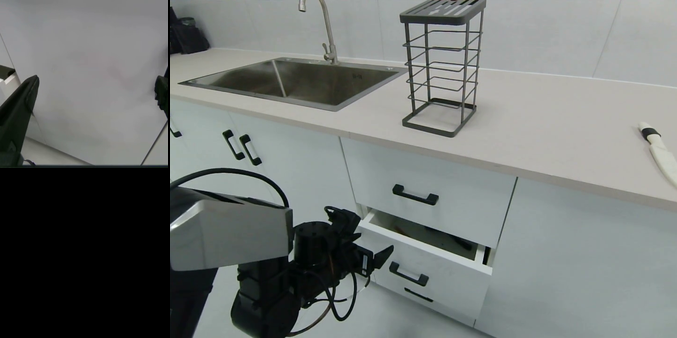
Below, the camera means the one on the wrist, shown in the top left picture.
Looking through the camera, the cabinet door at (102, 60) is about 0.278 meters away.
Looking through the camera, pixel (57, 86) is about 0.376 meters away.
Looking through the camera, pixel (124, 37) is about 0.234 meters away.
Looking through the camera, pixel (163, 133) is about 0.324 meters away.
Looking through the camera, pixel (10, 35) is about 0.337 meters away.
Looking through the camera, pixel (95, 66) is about 0.292 meters away.
